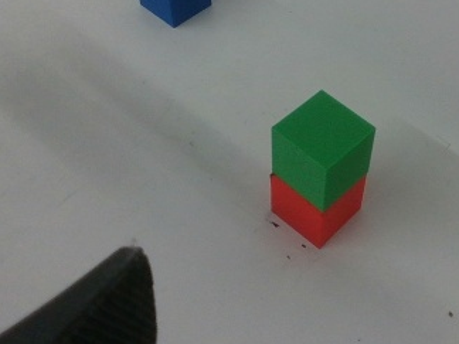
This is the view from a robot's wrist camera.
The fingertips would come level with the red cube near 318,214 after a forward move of 301 mm.
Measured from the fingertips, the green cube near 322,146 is 290 mm away.
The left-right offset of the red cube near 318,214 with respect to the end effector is 3 mm to the left.
